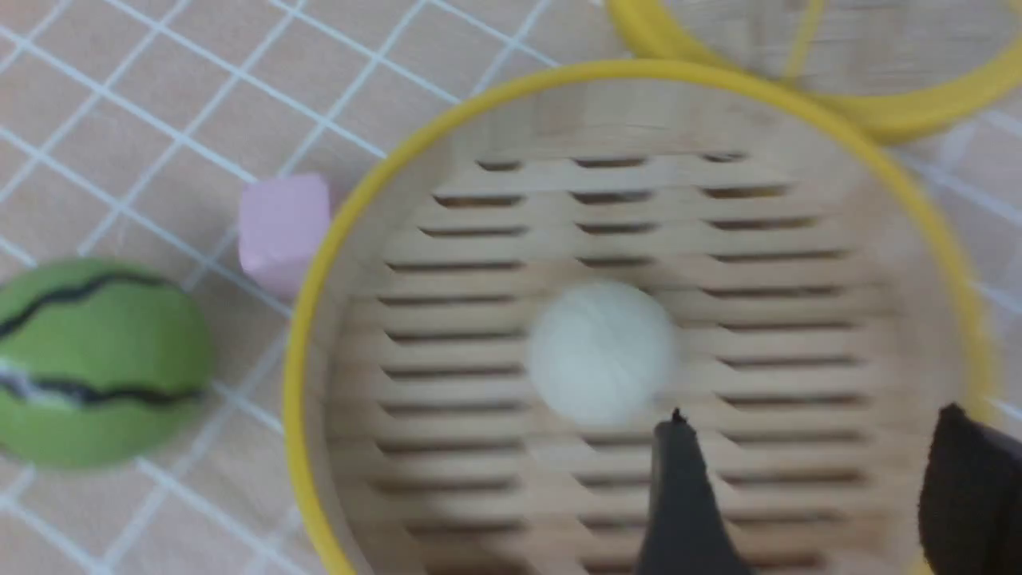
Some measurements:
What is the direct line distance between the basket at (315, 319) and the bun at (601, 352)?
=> My estimate is 9.3 centimeters.
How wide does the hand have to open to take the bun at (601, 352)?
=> Maybe 5.1 centimeters.
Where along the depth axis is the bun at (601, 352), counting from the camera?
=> The camera is 22.7 centimeters from the bun at (601, 352).
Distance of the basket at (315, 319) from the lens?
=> Maybe 23.5 centimeters.
